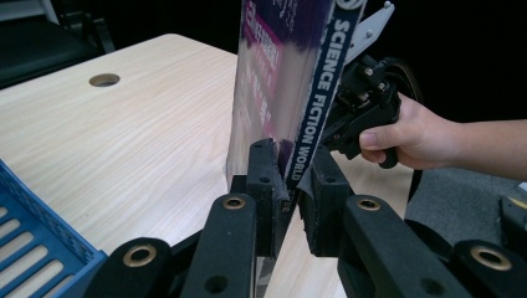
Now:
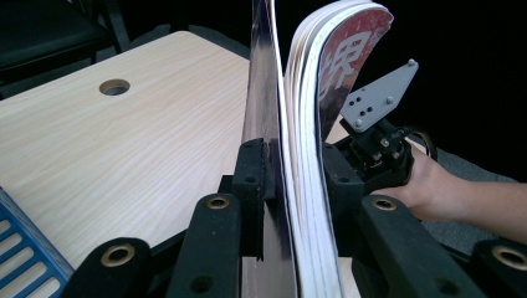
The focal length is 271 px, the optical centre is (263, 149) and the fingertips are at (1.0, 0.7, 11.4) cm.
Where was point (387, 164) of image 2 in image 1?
[374, 102]
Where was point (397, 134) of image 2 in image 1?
[380, 64]
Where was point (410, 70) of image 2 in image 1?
[387, 11]
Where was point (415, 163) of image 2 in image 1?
[402, 104]
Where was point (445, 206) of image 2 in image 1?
[437, 143]
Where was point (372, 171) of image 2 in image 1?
[360, 111]
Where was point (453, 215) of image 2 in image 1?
[445, 154]
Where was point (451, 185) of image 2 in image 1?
[440, 123]
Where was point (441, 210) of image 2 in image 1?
[433, 147]
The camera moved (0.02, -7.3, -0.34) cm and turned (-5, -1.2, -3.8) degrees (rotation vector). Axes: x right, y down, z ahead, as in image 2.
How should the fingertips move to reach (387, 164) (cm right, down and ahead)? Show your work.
Match in image 1: (374, 102)
Lens distortion: small
Without the rotation = (374, 102) rotated by (5, 1.2, 3.8) degrees = (387, 85)
Parallax in y = 85 - 164 = -79 px
Pixels from centre = 85 - 149 = -64 px
Depth = (focal length * move down - pixels from centre * move ahead) / parallax = (271 * (-7.3) - (-64) * (-0.34)) / (-79) = (-1978.3 - 21.76) / (-79) = -2000.06 / (-79) = 25.3 cm
Right of the camera = (x - centre x) * depth / focal length = (387 - 263) * 25.3 / 271 = 11.6 cm
Down from the camera = (y - centre y) * depth / focal length = (164 - 149) * 25.3 / 271 = 1.4 cm
Offset = (right, down, depth) - fingertips = (11.6, 1.4, 25.3) - (1.0, 0.7, 11.4) = (10.6, 0.7, 13.9) cm
Would closing now pinch that exact spot? no
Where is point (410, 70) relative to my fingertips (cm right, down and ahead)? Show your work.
Match in image 1: (387, 11)
Lens distortion: small
Without the rotation = (387, 11) rotated by (5, 1.2, 3.8) degrees = (411, -12)
Parallax in y = -12 - 70 = -82 px
Pixels from centre = -12 - 149 = -161 px
Depth = (focal length * move down - pixels from centre * move ahead) / parallax = (271 * (-7.3) - (-161) * (-0.34)) / (-82) = (-1978.3 - 54.74) / (-82) = -2033.04 / (-82) = 24.8 cm
Right of the camera: about 13.6 cm
Down from the camera: about -7.3 cm
Offset = (right, down, depth) - fingertips = (13.6, -7.3, 24.8) - (1.0, 0.7, 11.4) = (12.6, -8.0, 13.4) cm
Would closing now pinch that exact spot? no
